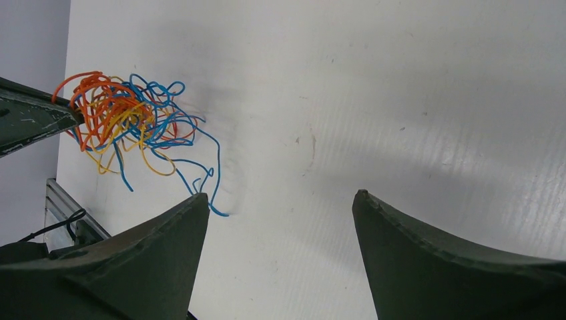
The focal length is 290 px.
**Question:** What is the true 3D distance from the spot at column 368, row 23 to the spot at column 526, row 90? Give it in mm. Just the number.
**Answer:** 109

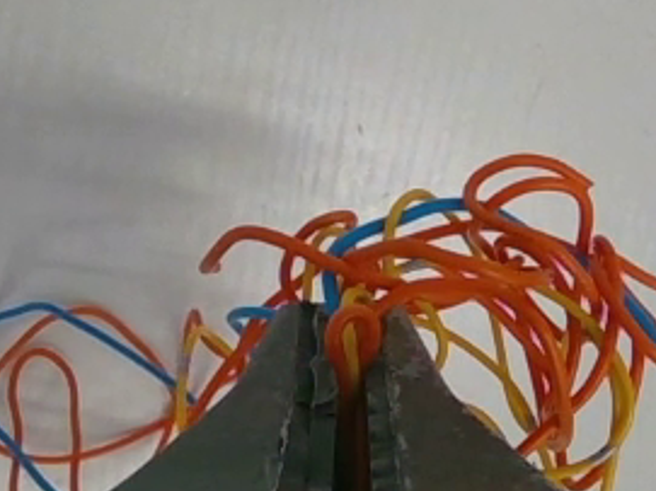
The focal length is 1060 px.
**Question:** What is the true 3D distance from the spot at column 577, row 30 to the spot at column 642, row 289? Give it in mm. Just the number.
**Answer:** 75

